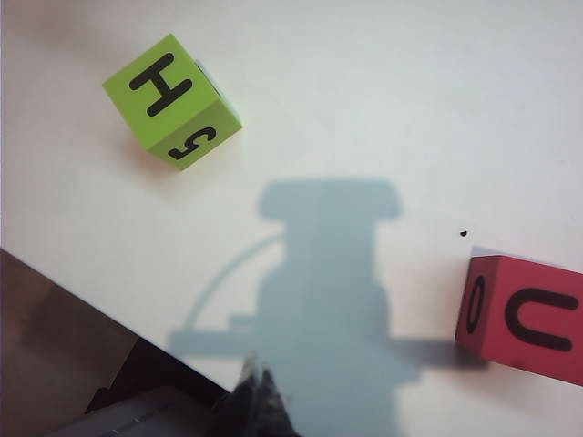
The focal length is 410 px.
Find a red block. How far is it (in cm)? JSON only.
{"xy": [524, 319], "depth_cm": 19.5}
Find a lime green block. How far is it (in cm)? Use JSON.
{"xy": [168, 100], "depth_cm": 23.3}
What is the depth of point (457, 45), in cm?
26.5
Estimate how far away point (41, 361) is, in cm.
108.2
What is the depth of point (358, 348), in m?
0.250
